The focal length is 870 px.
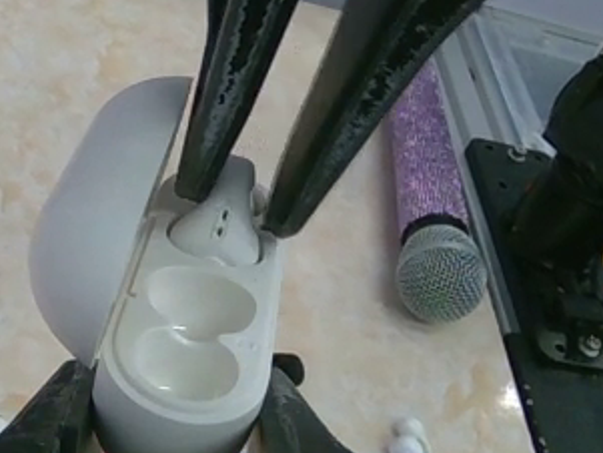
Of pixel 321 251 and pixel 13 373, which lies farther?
pixel 321 251

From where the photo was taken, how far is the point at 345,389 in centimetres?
46.6

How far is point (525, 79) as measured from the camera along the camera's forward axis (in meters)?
0.78

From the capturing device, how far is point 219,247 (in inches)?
5.41

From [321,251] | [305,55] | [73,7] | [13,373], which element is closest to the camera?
[13,373]

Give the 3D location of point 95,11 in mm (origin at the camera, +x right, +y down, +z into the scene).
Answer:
(-151, -156, 622)

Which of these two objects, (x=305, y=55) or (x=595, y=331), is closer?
(x=595, y=331)

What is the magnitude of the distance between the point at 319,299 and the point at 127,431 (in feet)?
1.29

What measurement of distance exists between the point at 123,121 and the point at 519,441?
1.319ft

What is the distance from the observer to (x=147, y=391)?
0.11 meters

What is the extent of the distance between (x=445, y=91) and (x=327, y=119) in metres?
0.61

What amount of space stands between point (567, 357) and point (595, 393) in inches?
1.00

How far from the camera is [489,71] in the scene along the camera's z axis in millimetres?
760

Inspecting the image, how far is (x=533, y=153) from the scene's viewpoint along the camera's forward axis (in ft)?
2.24

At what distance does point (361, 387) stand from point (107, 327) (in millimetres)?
364

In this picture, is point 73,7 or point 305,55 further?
point 305,55

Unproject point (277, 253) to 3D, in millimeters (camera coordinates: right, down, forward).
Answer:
(-5, 5, 146)

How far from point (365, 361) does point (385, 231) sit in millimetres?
112

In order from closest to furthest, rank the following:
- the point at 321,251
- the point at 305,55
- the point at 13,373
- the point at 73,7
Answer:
1. the point at 13,373
2. the point at 321,251
3. the point at 73,7
4. the point at 305,55

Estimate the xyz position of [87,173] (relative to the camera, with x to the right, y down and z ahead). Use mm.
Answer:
(-33, -8, 128)

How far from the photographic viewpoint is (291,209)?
14.0cm

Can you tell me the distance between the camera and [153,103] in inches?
5.56

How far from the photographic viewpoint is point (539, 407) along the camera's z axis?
509 millimetres
